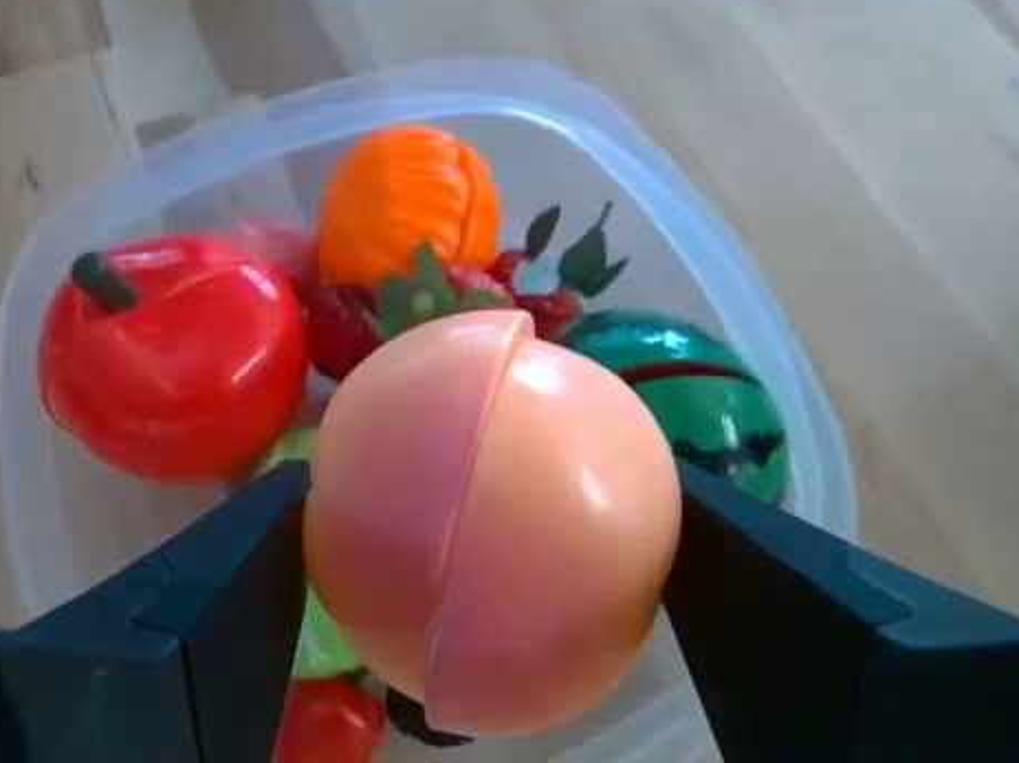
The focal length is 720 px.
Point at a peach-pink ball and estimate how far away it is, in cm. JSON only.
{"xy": [491, 513], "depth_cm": 8.3}
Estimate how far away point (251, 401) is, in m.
0.152
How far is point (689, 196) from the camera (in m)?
0.234
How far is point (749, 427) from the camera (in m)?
0.137
